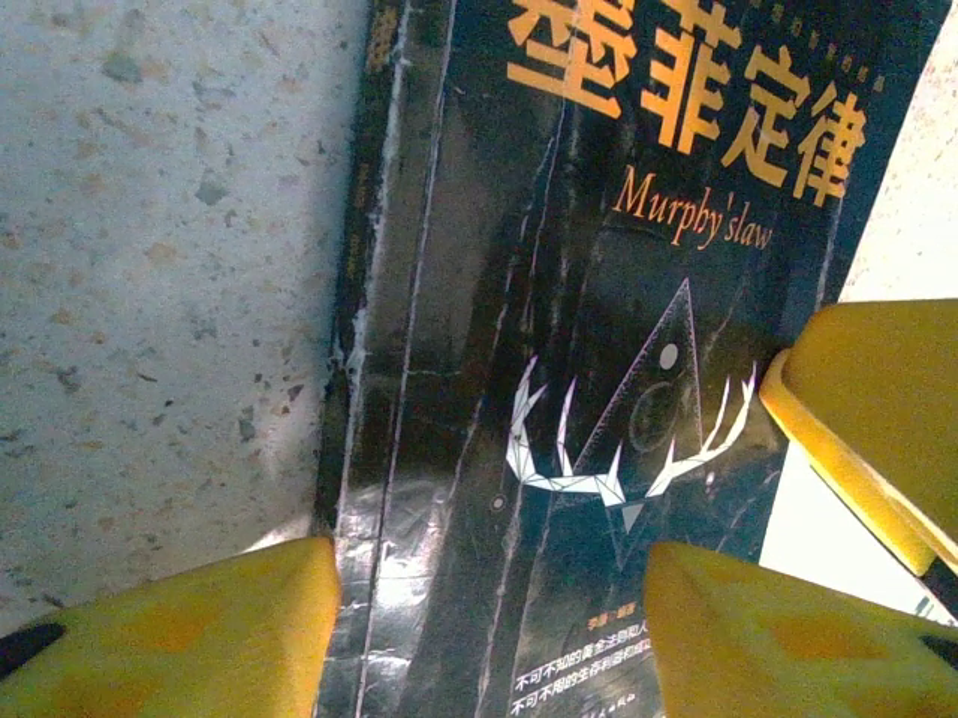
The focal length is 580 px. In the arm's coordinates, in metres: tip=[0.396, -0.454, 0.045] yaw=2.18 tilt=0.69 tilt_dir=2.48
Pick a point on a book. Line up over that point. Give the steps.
Book: pixel (614, 195)
Going straight down, the gripper lands at: (441, 535)
Offset right in the image ~ 0.036 m
Offset up in the image ~ 0.057 m
Image right, in the arm's axes = (cos(yaw), sin(yaw)) = (cos(2.18), sin(2.18)) = (-0.572, 0.820)
Image up, in the arm's axes = (-sin(yaw), cos(yaw)) = (-0.820, -0.572)
Move = offset right * image right + offset up * image up = 0.036 * (-0.572, 0.820) + 0.057 * (-0.820, -0.572) = (-0.067, -0.003) m
New position = tip + move = (0.396, -0.454) + (-0.067, -0.003) = (0.329, -0.457) m
Distance to move = sqrt((-0.067)**2 + (-0.003)**2) = 0.067 m
Lined up before moving (within 0.02 m)? 0.067 >= 0.02, so no
